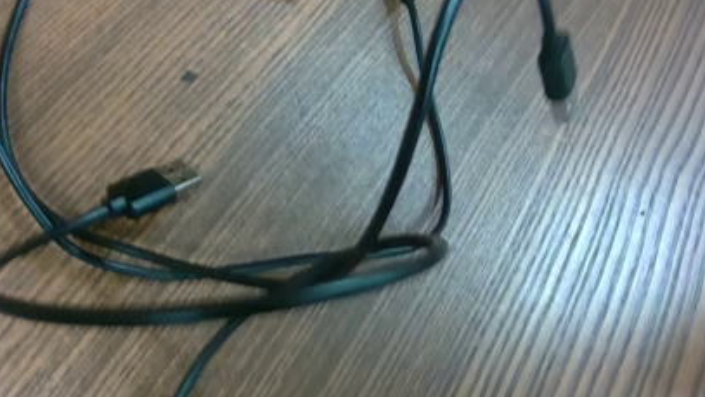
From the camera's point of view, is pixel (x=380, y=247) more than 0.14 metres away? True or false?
true
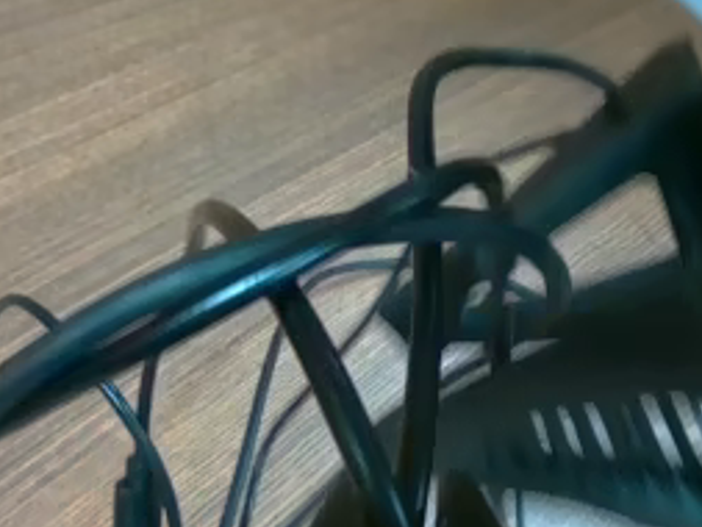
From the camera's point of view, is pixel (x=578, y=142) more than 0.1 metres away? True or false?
true
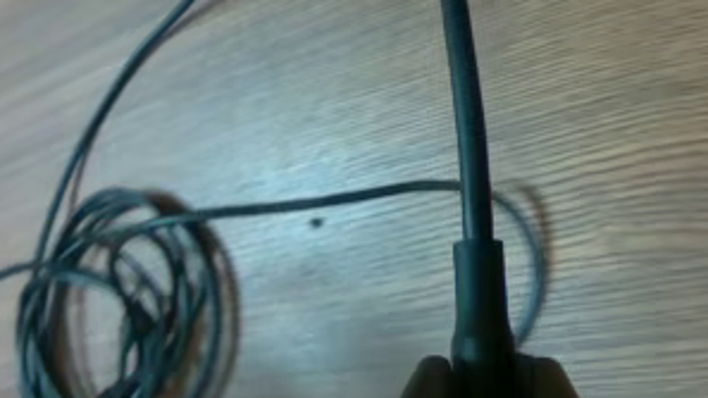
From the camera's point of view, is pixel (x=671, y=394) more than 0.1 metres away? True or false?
true
